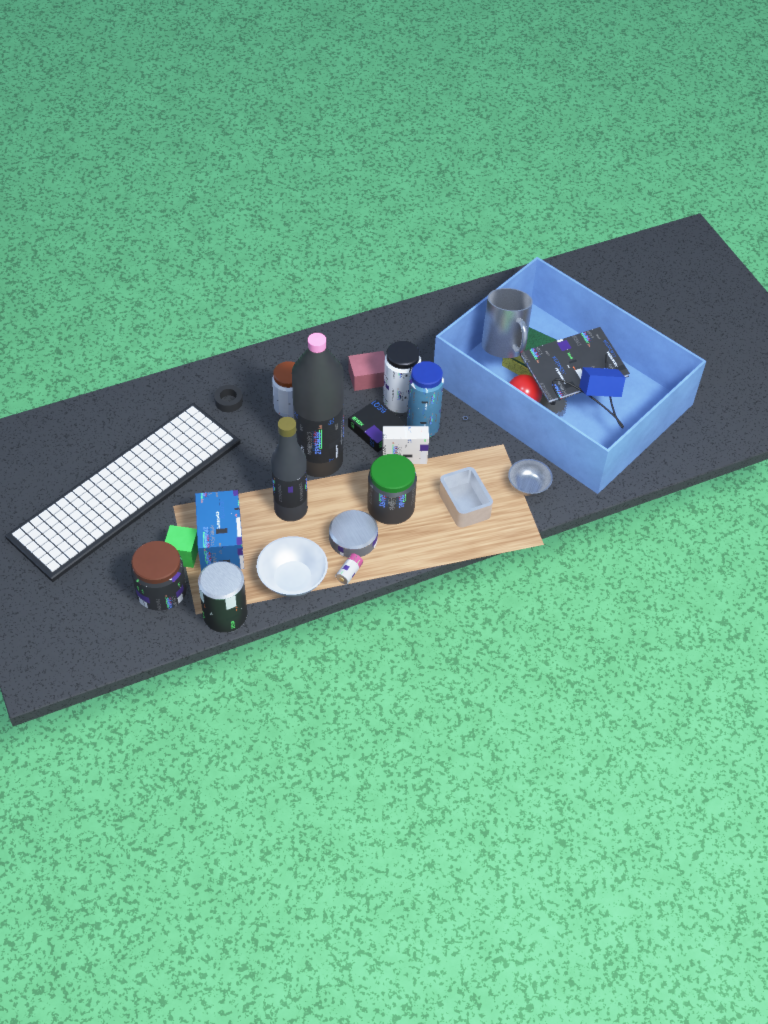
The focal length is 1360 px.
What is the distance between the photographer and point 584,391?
2.461 meters

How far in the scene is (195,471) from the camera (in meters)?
2.446

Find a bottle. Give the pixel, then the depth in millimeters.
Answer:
(319,407), 2311 millimeters

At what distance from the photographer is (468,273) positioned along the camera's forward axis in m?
3.922

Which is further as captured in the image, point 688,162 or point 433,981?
point 688,162

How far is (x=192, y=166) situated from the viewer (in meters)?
4.175

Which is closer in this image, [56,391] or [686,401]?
[686,401]

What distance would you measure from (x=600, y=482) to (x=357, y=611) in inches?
37.46

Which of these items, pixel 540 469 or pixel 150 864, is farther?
pixel 150 864

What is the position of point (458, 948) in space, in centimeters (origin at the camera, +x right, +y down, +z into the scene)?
(15.0, 88.1, 273.9)

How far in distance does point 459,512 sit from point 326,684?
0.865 m

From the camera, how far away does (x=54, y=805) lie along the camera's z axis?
290.1cm

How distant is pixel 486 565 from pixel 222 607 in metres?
1.225

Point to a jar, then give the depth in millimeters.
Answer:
(391, 489), 2320 millimeters

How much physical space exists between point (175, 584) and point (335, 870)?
897mm

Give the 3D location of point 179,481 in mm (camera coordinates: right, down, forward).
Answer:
(-367, -55, 2431)

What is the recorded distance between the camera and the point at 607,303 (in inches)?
101.80

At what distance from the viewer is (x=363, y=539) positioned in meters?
2.339

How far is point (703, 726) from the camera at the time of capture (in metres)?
3.056
